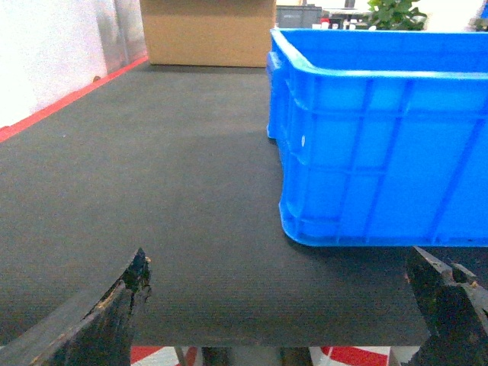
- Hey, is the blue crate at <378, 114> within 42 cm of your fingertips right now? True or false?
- true
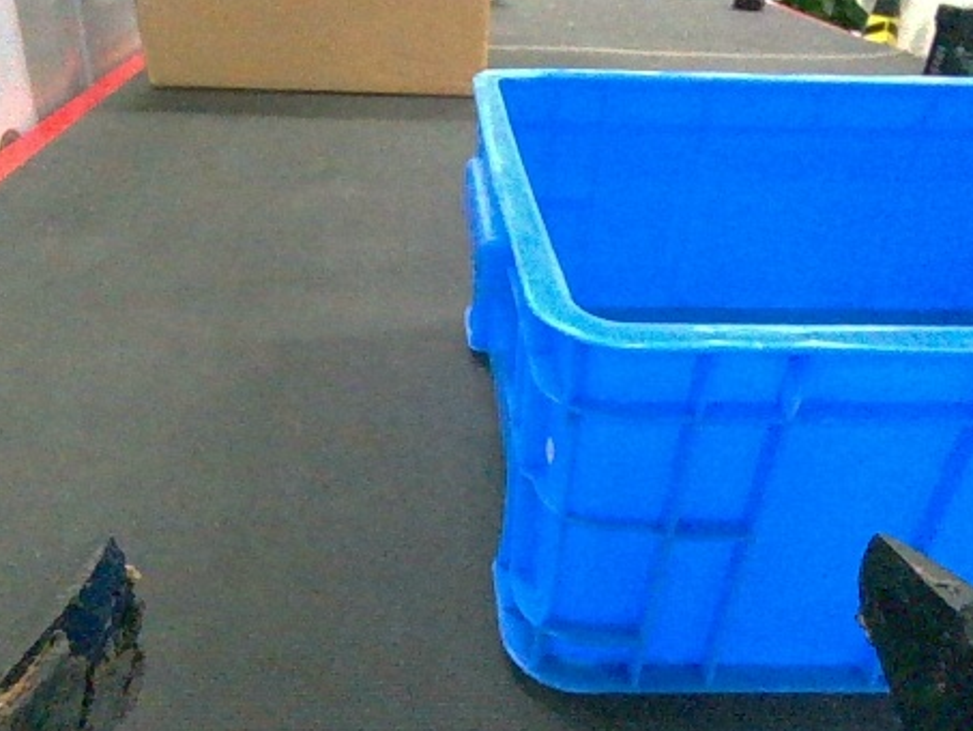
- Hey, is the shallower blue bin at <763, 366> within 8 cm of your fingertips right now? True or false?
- false
